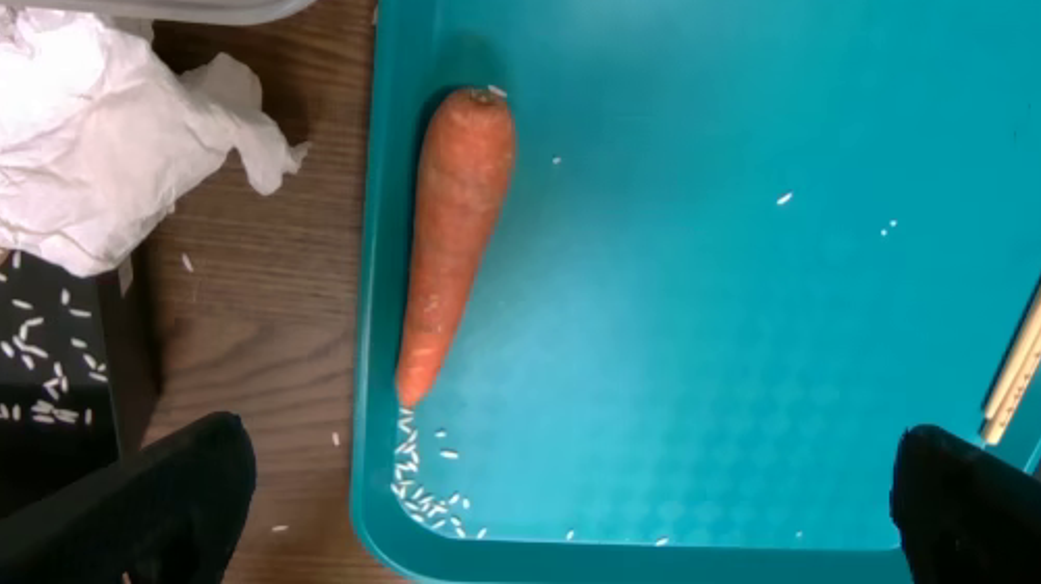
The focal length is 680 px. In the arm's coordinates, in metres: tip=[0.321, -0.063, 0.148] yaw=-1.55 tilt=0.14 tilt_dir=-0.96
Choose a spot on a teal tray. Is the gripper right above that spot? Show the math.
Teal tray: at (811, 32)
Going straight down, the gripper lands at: (521, 146)
Error right in the image ≈ 0.099 m
Error up in the image ≈ 0.039 m
Image right, in the arm's axes = (cos(yaw), sin(yaw)) = (cos(-1.55), sin(-1.55)) = (0.021, -1.000)
Image up, in the arm's axes = (-sin(yaw), cos(yaw)) = (1.000, 0.021)
Move = error right × image right + error up × image up = 0.099 × (0.021, -1.000) + 0.039 × (1.000, 0.021) = (0.041, -0.098) m
Target = tip + move = (0.321, -0.063) + (0.041, -0.098) = (0.362, -0.161) m
Length of the move = √(0.041² + (-0.098)²) = 0.106 m
Lined up (within 0.02 m)? 0.106 ≥ 0.02, so no
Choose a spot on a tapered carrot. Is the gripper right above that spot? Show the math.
Tapered carrot: at (470, 148)
Going straight down, the gripper lands at: (521, 146)
Error right in the image ≈ -0.017 m
Error up in the image ≈ 0.007 m
Image right, in the arm's axes = (cos(yaw), sin(yaw)) = (cos(-1.55), sin(-1.55)) = (0.021, -1.000)
Image up, in the arm's axes = (-sin(yaw), cos(yaw)) = (1.000, 0.021)
Move = error right × image right + error up × image up = -0.017 × (0.021, -1.000) + 0.007 × (1.000, 0.021) = (0.007, 0.017) m
Target = tip + move = (0.321, -0.063) + (0.007, 0.017) = (0.328, -0.046) m
Length of the move = √(0.007² + 0.017²) = 0.018 m
Lined up (within 0.02 m)? 0.018 < 0.02, so yes
